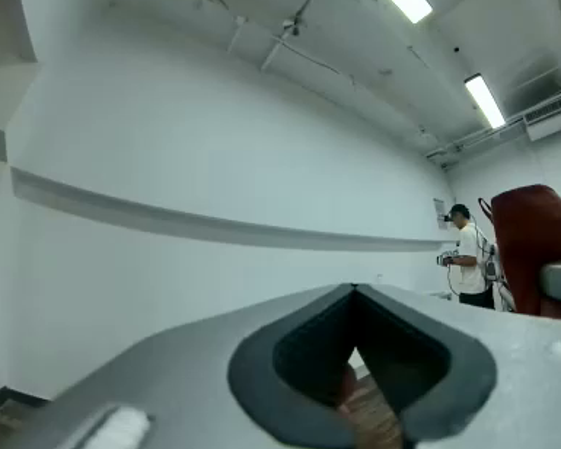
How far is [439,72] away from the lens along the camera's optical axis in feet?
5.529

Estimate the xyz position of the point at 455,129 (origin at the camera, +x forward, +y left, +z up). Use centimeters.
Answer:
(255.6, -278.5, 148.4)

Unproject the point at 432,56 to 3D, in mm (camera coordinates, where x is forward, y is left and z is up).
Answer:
(1523, -1552, 1813)

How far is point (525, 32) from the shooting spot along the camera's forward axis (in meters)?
0.767

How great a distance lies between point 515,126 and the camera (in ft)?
6.341

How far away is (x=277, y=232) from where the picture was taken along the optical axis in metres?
1.913

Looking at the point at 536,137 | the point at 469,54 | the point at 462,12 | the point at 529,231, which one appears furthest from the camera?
the point at 536,137

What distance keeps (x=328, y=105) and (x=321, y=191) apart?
3.641 ft

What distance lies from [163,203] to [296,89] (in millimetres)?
1701

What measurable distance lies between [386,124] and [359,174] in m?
1.015

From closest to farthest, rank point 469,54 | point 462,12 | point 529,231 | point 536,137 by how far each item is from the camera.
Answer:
point 529,231 < point 462,12 < point 469,54 < point 536,137

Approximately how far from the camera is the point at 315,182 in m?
2.004

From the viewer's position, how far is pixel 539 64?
3.188ft

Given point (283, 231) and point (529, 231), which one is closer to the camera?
point (529, 231)

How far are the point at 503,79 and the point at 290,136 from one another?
294.2 centimetres

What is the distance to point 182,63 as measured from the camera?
5.247 ft

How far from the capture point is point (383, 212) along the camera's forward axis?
7.745 ft

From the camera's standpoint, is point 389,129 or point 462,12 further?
point 389,129

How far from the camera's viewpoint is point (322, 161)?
208.7 cm

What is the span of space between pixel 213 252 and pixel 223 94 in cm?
129.6

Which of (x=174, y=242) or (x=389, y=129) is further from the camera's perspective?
(x=389, y=129)

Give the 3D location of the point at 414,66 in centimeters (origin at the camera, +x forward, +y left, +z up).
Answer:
(172.8, -143.1, 177.9)

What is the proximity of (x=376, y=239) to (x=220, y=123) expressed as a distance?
200.0 cm
